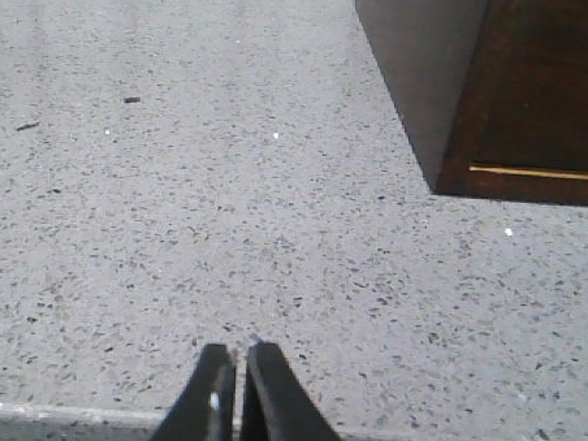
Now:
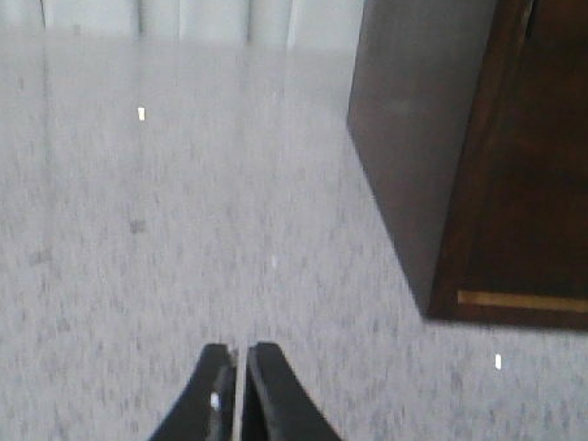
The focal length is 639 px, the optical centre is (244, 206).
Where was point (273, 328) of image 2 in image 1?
[275, 198]
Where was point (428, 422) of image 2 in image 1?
[434, 286]
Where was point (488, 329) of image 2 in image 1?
[499, 201]
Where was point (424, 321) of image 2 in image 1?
[432, 192]
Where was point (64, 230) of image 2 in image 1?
[53, 101]
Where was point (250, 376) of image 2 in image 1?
on the gripper
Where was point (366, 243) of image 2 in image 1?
[373, 120]
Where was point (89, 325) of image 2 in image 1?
[80, 191]
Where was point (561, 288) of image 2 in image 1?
[579, 157]
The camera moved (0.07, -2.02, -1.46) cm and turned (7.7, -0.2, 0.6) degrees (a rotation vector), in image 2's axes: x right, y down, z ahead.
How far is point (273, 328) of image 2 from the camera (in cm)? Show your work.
Match in image 1: (275, 198)
Lens distortion: small
Corrected for the turn = (275, 198) rotated by (-7.7, 0.2, -0.6) degrees = (278, 284)
Parallax in y = 284 - 328 = -44 px
Pixels from centre = 284 - 206 = 78 px
Depth = (focal length * move down - pixels from centre * move ahead) / parallax = (639 * (-2.02) - 78 * (-1.46)) / (-44) = (-1290.78 - (-113.88)) / (-44) = -1176.9 / (-44) = 26.7 cm
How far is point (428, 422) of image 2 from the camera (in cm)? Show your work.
Match in image 1: (434, 286)
Lens distortion: small
Corrected for the turn = (434, 286) rotated by (-7.7, 0.2, -0.6) degrees = (443, 373)
Parallax in y = 373 - 422 = -49 px
Pixels from centre = 373 - 206 = 167 px
Depth = (focal length * move down - pixels from centre * move ahead) / parallax = (639 * (-2.02) - 167 * (-1.46)) / (-49) = (-1290.78 - (-243.82)) / (-49) = -1046.96 / (-49) = 21.4 cm
